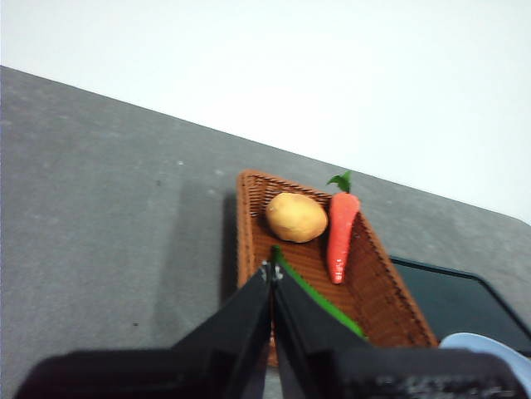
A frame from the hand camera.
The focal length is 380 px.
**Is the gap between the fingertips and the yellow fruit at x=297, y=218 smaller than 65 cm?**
Yep

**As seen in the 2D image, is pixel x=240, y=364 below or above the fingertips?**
In the 2D image, pixel x=240, y=364 is below the fingertips.

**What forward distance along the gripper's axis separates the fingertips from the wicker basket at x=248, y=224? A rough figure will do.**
The wicker basket at x=248, y=224 is 26 cm ahead.

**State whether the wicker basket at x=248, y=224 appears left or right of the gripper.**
Left, no doubt.

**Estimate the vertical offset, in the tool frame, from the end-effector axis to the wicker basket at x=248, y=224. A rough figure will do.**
Go 10 cm down.

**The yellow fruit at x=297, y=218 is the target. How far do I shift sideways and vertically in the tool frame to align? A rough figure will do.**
Move 3 cm right and 11 cm down.

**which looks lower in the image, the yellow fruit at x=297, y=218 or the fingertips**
In the image, the fingertips appear lower than the yellow fruit at x=297, y=218.

